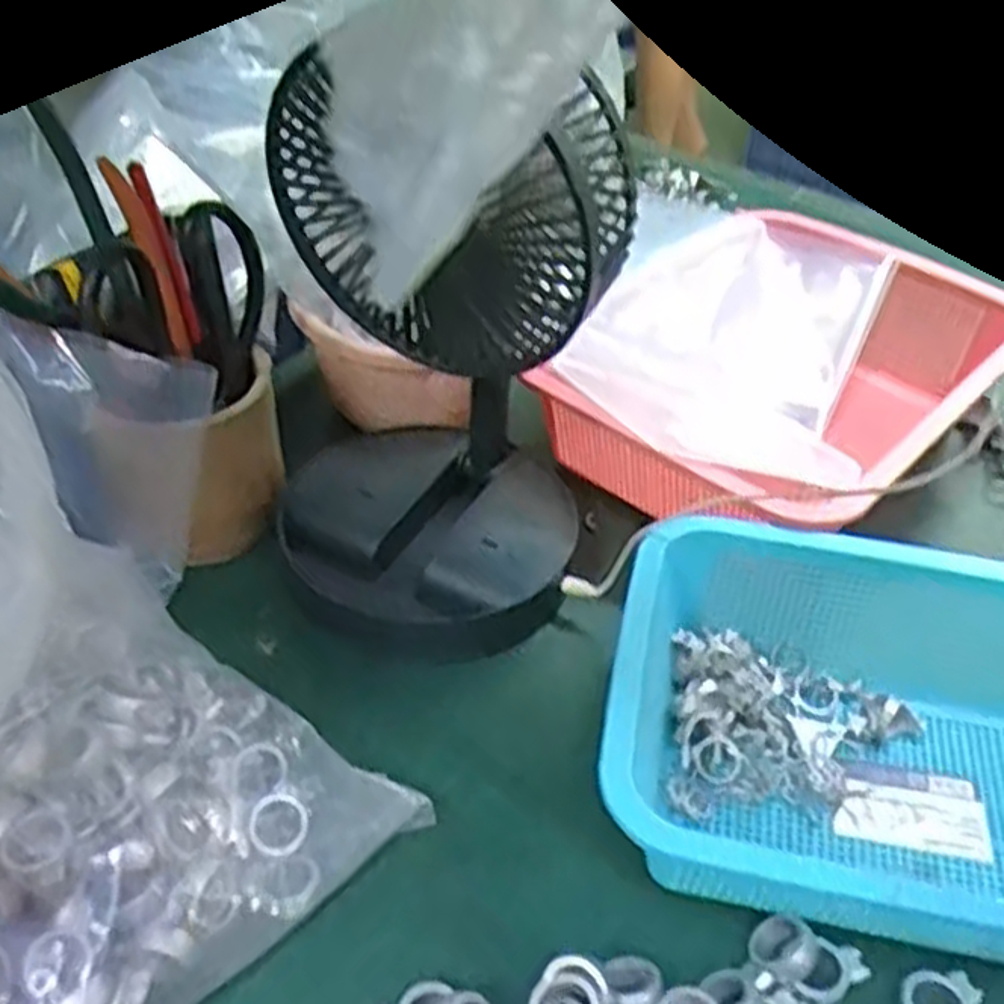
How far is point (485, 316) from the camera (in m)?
0.435
